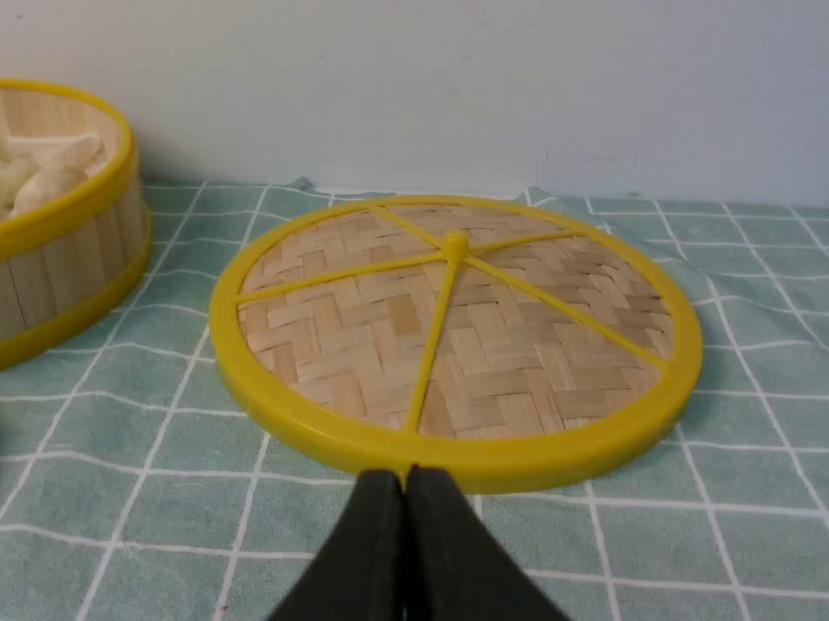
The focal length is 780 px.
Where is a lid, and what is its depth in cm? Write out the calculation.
Pixel: (458, 344)
Edges: (211, 300), (695, 382)
Span in pixels = √((695 − 211)² + (382 − 300)²) = 491 px
Real span ≈ 24.6 cm
Depth = focal length × real span / span in pixels = 780 × 24.6 / 491 = 39.1 cm
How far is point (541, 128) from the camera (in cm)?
54.7
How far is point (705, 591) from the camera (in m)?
0.290
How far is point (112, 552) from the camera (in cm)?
30.1
